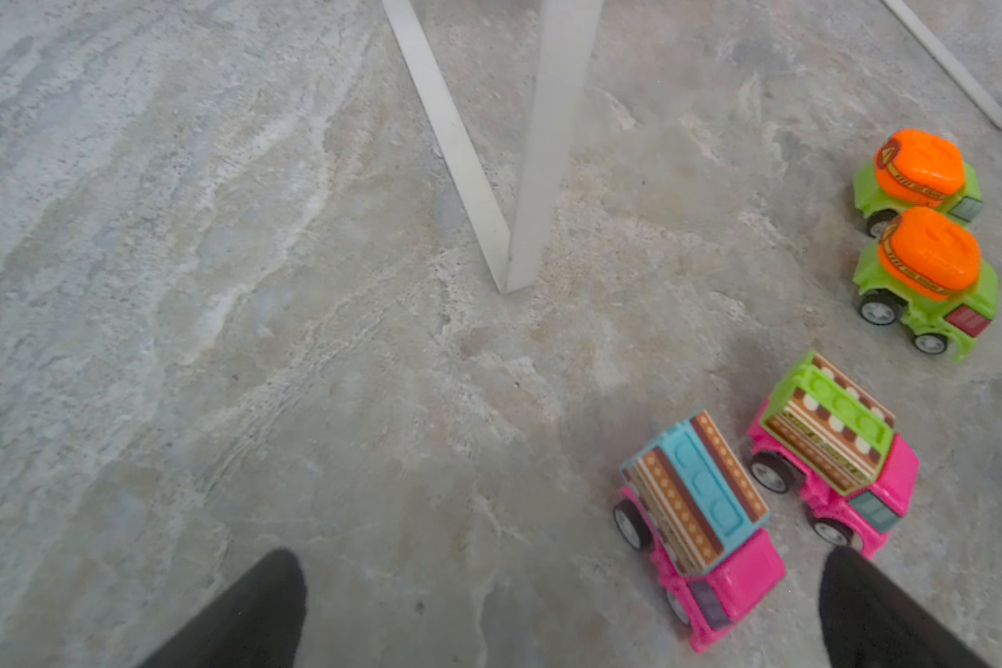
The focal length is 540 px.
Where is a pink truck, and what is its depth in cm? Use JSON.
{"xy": [826, 445], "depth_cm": 14.6}
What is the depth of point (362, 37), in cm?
22.7
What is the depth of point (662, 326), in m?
0.191
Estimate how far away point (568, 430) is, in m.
0.168
